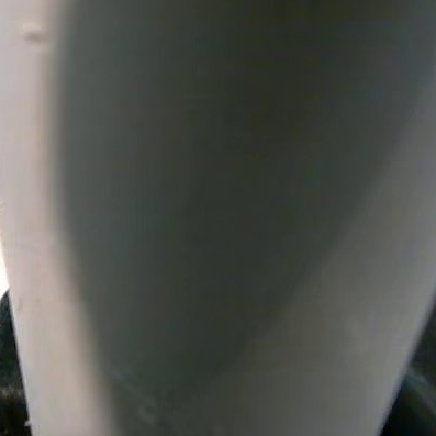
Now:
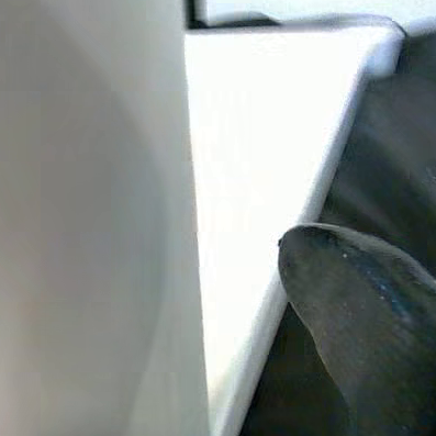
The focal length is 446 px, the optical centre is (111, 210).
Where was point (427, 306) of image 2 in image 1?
on the gripper
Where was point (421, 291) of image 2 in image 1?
on the gripper
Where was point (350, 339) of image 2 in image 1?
on the gripper
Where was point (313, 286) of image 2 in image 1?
on the gripper
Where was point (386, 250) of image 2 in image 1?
on the gripper
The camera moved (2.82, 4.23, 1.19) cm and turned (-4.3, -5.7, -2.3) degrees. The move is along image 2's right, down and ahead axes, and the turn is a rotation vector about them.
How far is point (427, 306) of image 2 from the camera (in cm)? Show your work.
Same point in image 1: it moves with the camera, so can't triangulate
Depth by eye ≈ 6.2 cm
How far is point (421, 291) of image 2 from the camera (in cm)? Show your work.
Same point in image 1: it moves with the camera, so can't triangulate
Depth by eye ≈ 6.5 cm
